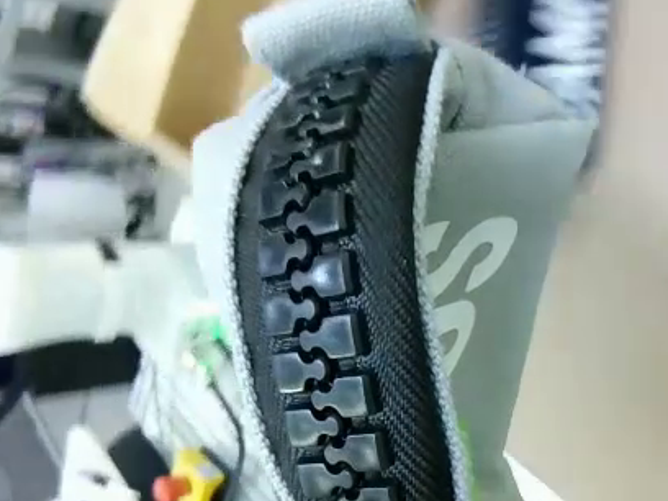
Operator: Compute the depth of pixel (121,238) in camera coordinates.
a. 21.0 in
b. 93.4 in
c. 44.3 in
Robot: b
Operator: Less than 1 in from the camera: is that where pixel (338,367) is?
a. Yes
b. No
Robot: b
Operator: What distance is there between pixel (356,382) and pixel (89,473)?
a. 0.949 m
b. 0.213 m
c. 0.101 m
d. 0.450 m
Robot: a
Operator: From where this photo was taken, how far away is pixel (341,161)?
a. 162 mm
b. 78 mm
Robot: b
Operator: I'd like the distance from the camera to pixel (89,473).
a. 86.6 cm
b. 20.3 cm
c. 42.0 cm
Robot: a
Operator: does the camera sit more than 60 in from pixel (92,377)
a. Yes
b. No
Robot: a
